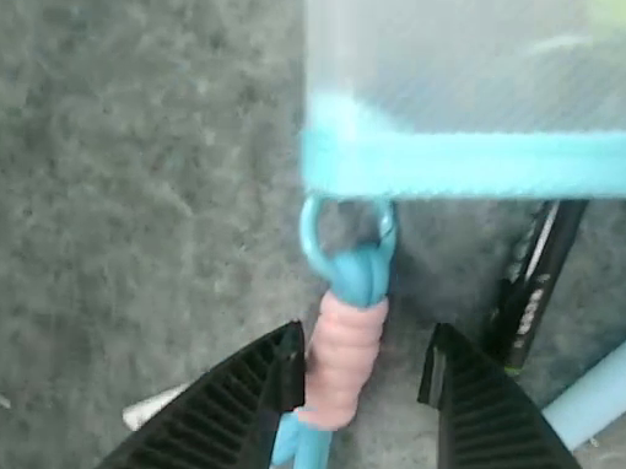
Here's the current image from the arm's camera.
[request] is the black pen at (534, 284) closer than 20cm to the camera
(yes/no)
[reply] Yes.
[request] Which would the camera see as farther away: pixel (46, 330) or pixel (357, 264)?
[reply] The farther one is pixel (46, 330).
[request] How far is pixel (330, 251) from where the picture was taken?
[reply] 12.3cm from the camera.
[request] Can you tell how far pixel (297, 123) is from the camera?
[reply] 11.7cm.
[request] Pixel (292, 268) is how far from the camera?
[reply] Close to 12.5cm.
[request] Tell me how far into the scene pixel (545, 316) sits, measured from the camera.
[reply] The depth is 12.1cm.
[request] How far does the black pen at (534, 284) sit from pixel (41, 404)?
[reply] About 12.3cm.
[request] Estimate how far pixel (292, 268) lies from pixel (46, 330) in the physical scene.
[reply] Just about 6.2cm.
